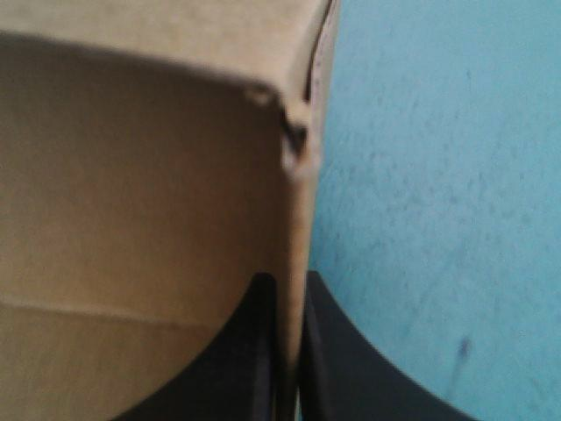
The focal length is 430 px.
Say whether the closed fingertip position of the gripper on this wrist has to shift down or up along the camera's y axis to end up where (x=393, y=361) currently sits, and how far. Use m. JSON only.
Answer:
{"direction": "down", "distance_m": 0.059}

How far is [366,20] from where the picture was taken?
25.0cm

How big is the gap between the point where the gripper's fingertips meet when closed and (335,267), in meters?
0.120

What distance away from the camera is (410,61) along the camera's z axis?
24.7 cm

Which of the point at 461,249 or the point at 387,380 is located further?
the point at 461,249

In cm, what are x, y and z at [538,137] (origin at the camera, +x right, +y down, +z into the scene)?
(14.3, -2.9, 24.1)

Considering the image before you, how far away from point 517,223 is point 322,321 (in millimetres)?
189

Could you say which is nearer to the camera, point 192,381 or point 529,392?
point 192,381

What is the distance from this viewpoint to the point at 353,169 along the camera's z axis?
0.243 metres

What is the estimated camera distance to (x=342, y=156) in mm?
244

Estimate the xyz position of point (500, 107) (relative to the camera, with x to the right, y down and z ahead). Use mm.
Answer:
(123, -46, 244)

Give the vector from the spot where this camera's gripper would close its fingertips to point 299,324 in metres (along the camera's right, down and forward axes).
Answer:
(0.003, -0.004, -0.031)

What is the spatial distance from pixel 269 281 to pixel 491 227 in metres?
0.172

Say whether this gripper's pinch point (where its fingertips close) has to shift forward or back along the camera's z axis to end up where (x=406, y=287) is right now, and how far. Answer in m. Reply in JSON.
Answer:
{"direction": "forward", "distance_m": 0.114}

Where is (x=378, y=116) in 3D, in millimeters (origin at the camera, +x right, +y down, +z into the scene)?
(56, -42, 245)

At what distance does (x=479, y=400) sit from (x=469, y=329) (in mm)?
36

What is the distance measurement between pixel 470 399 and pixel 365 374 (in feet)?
0.640

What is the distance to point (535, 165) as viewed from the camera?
0.240 meters

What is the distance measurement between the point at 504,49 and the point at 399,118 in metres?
0.071

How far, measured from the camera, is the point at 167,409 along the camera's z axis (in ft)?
0.202

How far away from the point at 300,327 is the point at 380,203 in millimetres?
160

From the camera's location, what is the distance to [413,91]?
246mm

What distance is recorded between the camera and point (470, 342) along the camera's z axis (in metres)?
0.232

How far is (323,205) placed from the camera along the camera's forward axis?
0.242 meters
